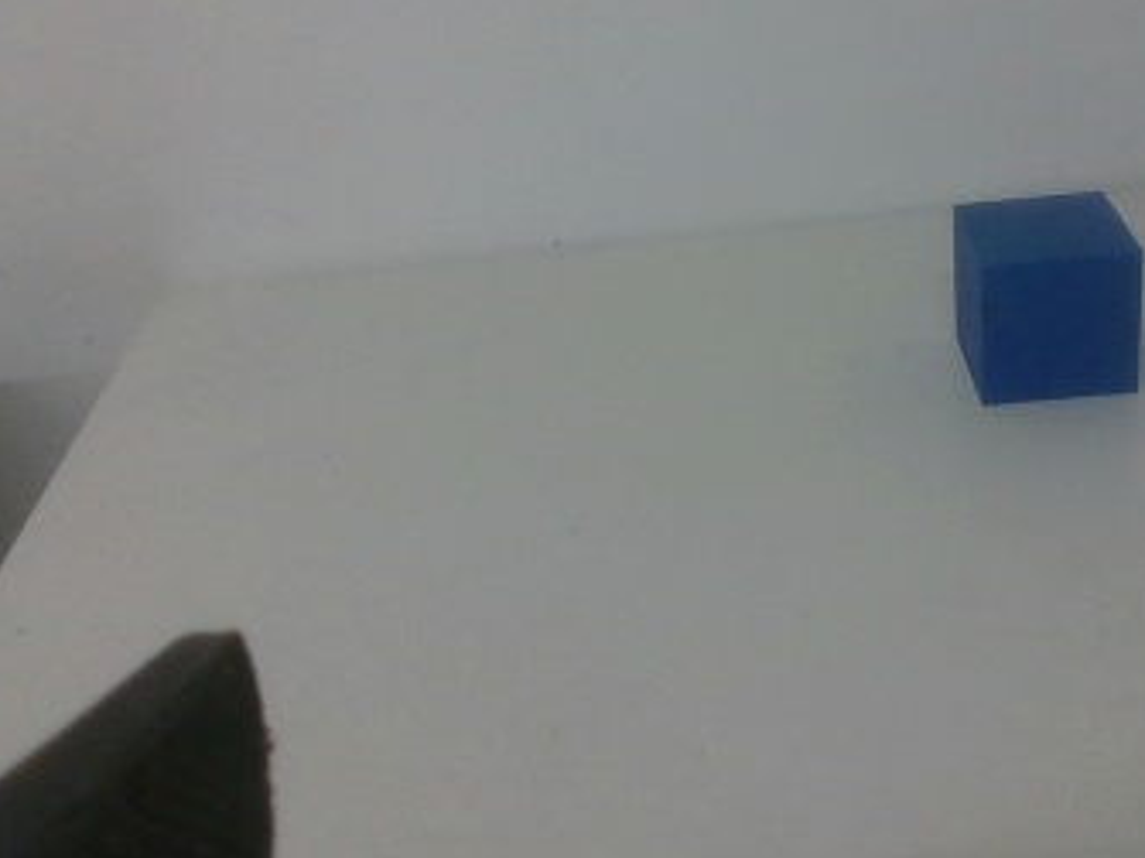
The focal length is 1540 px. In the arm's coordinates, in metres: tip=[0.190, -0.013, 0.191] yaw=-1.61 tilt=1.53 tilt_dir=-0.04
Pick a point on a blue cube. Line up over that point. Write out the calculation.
Blue cube: at (1047, 251)
Where the gripper would land: below the picture
Offset right in the picture ~ 0.095 m
Offset up in the picture ~ 0.349 m
Picture right, in the arm's axes = (cos(yaw), sin(yaw)) = (cos(-1.61), sin(-1.61)) = (-0.039, -0.999)
Picture up, in the arm's axes = (-sin(yaw), cos(yaw)) = (0.999, -0.039)
Move = offset right * picture right + offset up * picture up = 0.095 * (-0.039, -0.999) + 0.349 * (0.999, -0.039) = (0.345, -0.109) m
Target = tip + move = (0.190, -0.013) + (0.345, -0.109) = (0.535, -0.122) m
Distance to move = sqrt(0.345**2 + (-0.109)**2) = 0.362 m
Already lined up (within 0.02 m)? 0.362 >= 0.02, so no
